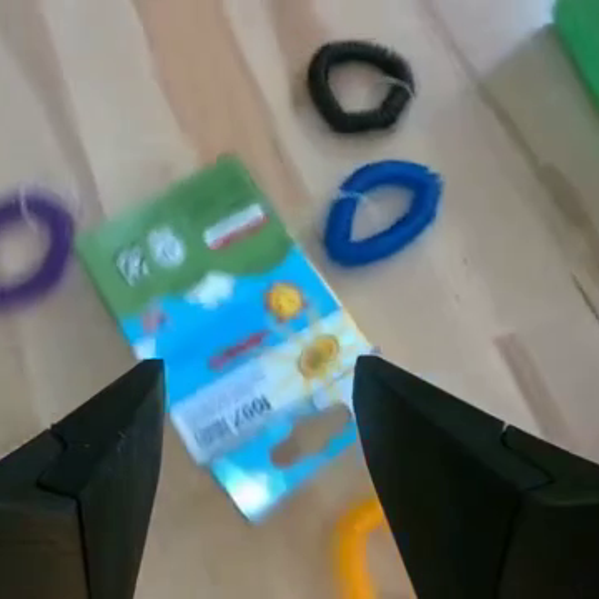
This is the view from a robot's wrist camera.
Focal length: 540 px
How far off are the gripper fingertips from the green printed box located at (227,351), in metres? A rough figure will do.
Answer:
0.08
